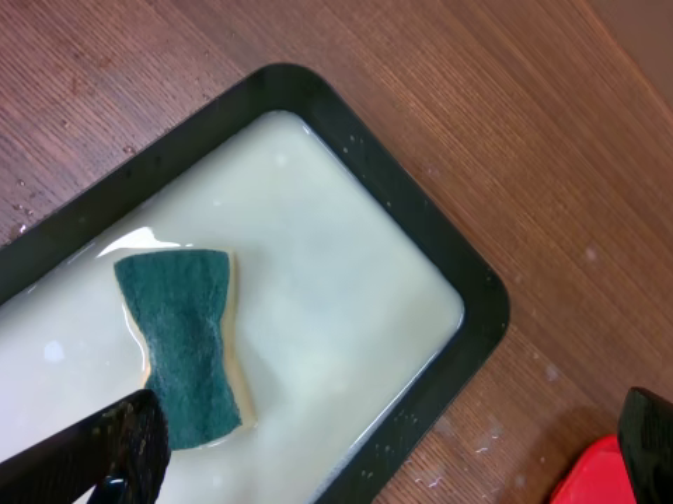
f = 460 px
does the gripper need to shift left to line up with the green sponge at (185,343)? Yes.
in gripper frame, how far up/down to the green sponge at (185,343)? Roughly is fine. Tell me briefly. It's 5 centimetres down.
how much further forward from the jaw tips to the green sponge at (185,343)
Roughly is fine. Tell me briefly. It's 9 centimetres.
